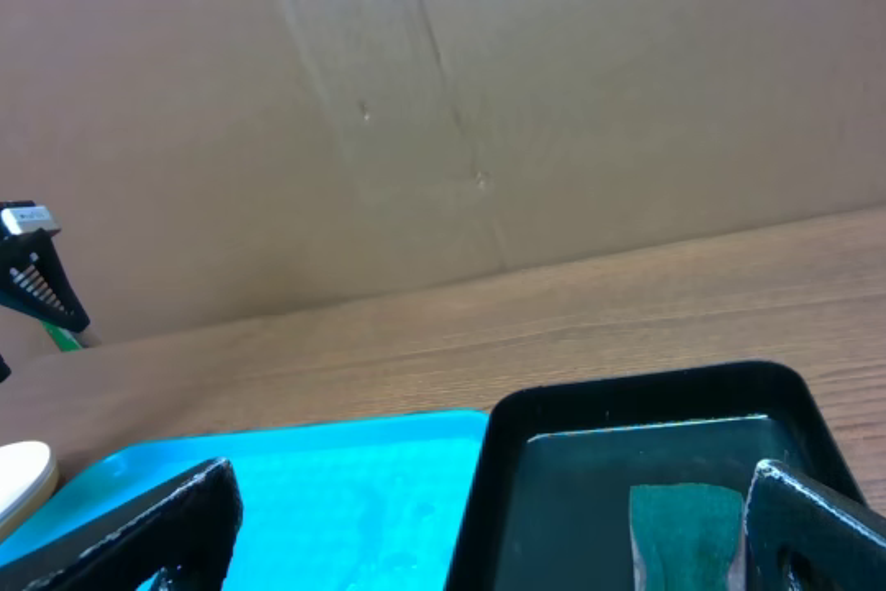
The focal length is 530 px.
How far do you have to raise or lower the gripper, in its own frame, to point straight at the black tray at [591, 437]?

The up/down offset of the black tray at [591, 437] from the tool axis, in gripper coordinates, is 16.6 cm down.

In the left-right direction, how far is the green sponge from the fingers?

9.1 cm to the right, approximately.

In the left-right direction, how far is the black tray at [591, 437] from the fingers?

6.6 cm to the right, approximately.

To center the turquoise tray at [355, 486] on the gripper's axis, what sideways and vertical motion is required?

Go 10.0 cm to the left and 21.8 cm down.

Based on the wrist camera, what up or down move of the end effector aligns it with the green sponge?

13.0 cm down in the wrist view.

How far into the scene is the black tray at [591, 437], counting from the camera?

Around 35.8 cm.

